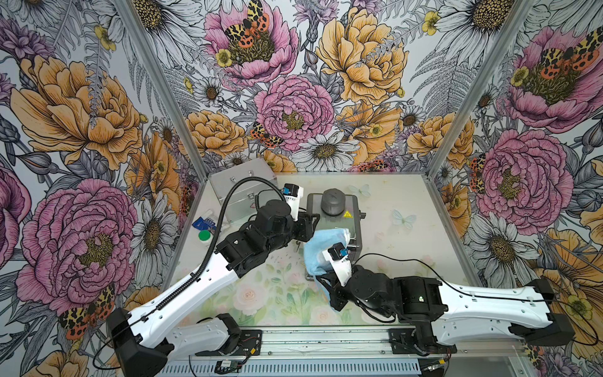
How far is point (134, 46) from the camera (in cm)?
77.9
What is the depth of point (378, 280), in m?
0.445
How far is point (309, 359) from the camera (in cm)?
73.4
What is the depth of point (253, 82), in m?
0.916
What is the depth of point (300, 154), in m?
1.187
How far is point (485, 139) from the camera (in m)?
0.902
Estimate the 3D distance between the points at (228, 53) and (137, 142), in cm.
43.3
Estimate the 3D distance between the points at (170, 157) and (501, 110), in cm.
125.4
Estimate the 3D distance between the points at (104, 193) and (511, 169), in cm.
124.3
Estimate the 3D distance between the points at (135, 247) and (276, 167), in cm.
69.8
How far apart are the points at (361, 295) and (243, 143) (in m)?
0.913
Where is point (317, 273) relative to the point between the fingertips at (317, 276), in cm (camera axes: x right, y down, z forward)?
0.0, -1.9, -3.3
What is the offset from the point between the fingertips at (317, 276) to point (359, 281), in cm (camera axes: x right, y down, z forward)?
7.4, -4.9, -17.6
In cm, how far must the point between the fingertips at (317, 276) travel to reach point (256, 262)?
21.0
